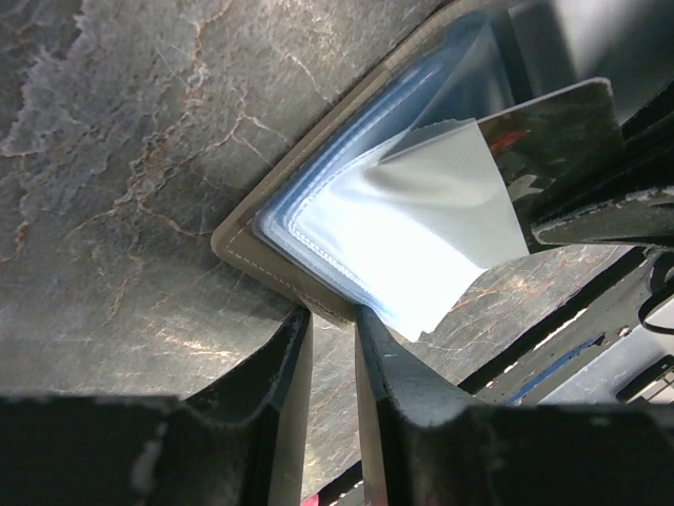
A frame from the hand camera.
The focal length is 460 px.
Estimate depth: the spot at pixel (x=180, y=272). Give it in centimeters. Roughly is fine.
11 centimeters

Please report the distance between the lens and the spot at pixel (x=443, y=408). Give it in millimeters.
69 millimeters

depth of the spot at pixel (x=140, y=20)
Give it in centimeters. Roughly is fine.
8 centimeters

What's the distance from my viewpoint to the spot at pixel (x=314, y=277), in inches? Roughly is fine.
5 inches

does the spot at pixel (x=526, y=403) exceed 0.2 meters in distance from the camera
yes

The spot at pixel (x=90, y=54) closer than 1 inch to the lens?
no

